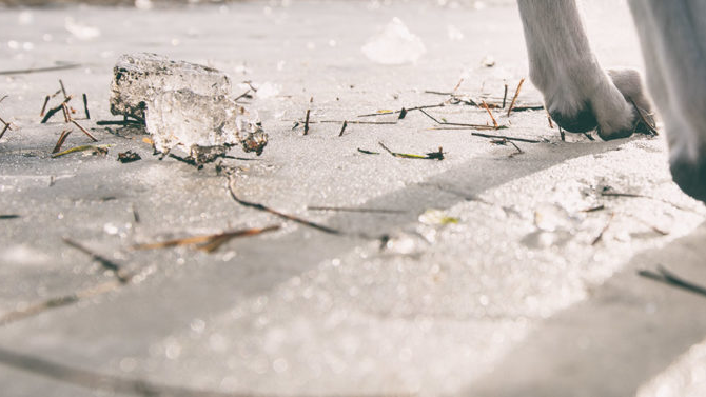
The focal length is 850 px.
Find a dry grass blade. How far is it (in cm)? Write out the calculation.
Pixel: (208, 239)
Endpoints: (133, 249), (280, 227)
Apparent size = √((280 - 133)² + (249 - 227)²) = 149 px
Real size ≈ 4.7 cm
Distance = focal length · real size / apparent size = 850 · 4.7 / 149 = 26.8 cm
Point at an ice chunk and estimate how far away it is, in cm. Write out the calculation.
Pixel: (183, 106)
Endpoints: (113, 71), (265, 145)
Apparent size = √((265 - 113)² + (145 - 71)²) = 169 px
Real size ≈ 7.5 cm
Distance = focal length · real size / apparent size = 850 · 7.5 / 169 = 37.7 cm
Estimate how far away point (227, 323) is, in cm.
22.4
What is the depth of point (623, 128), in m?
0.399
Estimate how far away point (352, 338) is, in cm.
21.8
